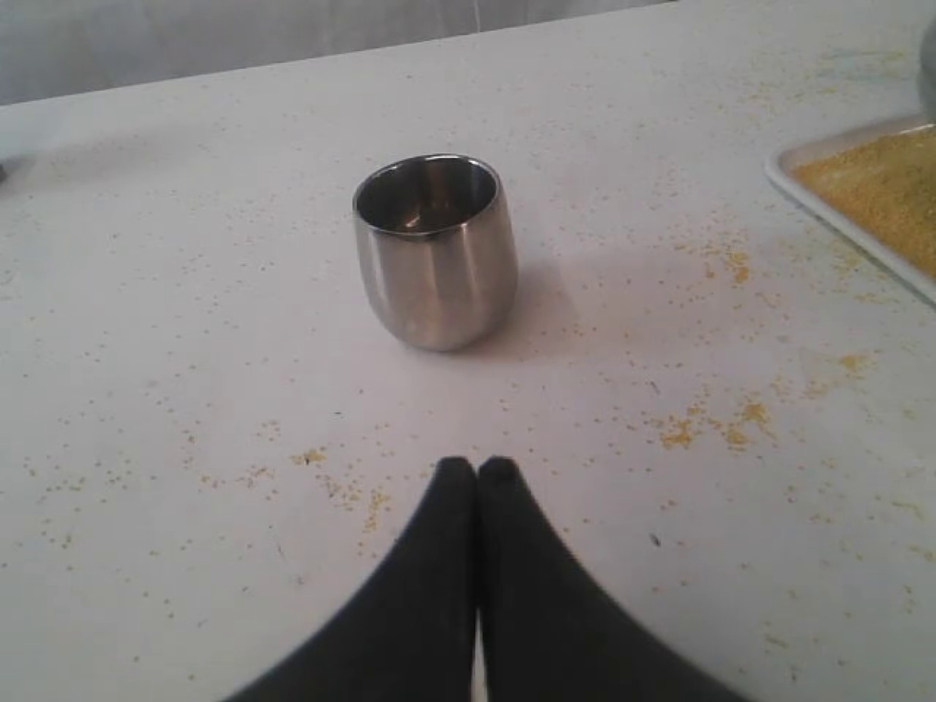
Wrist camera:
[INFO] the upright steel cup width (real) (cm): 7.3
[INFO] the upright steel cup camera distance (cm): 30.4
